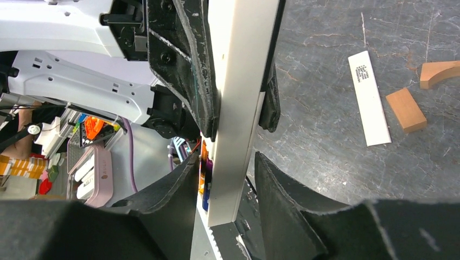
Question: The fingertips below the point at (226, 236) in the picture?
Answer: No

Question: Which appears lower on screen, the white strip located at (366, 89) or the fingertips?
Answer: The fingertips

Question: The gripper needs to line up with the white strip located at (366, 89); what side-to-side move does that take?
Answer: Right: 20.6 cm

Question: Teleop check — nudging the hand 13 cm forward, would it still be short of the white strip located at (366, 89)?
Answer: Yes

